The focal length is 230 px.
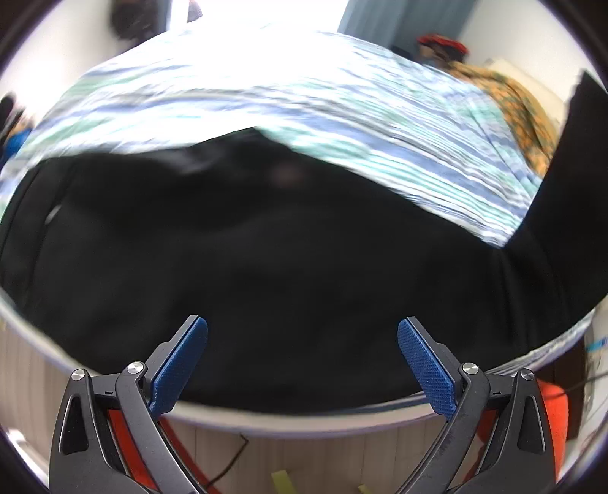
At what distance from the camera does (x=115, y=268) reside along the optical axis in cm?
13.8

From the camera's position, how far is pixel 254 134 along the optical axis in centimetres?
23.4

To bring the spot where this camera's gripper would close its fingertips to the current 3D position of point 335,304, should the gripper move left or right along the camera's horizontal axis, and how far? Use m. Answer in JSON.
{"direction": "right", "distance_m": 0.026}

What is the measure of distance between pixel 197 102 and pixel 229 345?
1.125 feet

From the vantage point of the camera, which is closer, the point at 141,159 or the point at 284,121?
the point at 141,159

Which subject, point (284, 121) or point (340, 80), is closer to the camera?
point (284, 121)

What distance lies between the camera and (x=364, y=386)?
146 millimetres

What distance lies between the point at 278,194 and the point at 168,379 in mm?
178

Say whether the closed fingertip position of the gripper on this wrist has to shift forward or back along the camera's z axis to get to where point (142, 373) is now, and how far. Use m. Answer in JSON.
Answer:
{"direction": "back", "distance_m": 0.072}

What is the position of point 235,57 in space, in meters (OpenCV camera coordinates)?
(-0.169, -0.498, 0.426)

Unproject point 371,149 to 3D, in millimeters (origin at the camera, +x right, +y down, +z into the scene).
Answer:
(104, -153, 316)

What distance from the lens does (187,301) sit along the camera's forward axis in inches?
5.75

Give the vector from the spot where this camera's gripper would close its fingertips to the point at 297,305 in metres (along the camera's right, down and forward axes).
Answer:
(-0.003, 0.004, 0.036)

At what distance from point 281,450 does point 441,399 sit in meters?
0.710

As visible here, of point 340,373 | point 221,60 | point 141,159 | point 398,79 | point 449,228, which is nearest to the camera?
point 340,373

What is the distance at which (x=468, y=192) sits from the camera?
350 millimetres

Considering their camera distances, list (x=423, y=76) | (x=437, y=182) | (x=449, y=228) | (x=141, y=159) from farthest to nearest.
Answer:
1. (x=423, y=76)
2. (x=437, y=182)
3. (x=449, y=228)
4. (x=141, y=159)

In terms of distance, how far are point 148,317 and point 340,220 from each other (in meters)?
0.180

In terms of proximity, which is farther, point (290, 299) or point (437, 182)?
point (437, 182)

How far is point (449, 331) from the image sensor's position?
184 mm

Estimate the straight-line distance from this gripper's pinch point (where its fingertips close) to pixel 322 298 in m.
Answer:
0.046

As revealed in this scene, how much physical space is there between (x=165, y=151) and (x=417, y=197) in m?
0.315

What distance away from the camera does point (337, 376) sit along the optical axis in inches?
5.75

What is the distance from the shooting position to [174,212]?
17.5cm

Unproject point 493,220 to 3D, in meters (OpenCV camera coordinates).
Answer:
(0.363, -0.060, 0.330)

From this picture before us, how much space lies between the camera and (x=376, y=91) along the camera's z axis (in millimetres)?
492

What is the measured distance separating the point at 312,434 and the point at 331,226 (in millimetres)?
171
